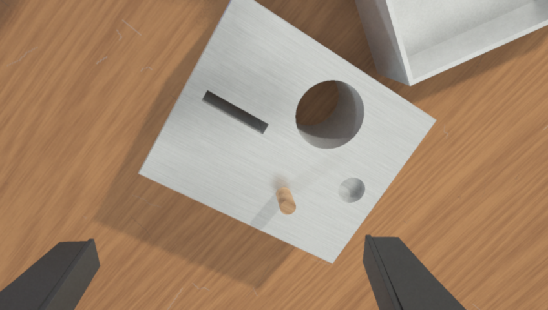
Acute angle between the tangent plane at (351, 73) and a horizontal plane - 0 degrees
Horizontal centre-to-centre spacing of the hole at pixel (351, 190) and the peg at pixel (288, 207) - 3.2cm
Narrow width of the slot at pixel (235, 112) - 0.5cm
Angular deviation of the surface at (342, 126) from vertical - 0 degrees
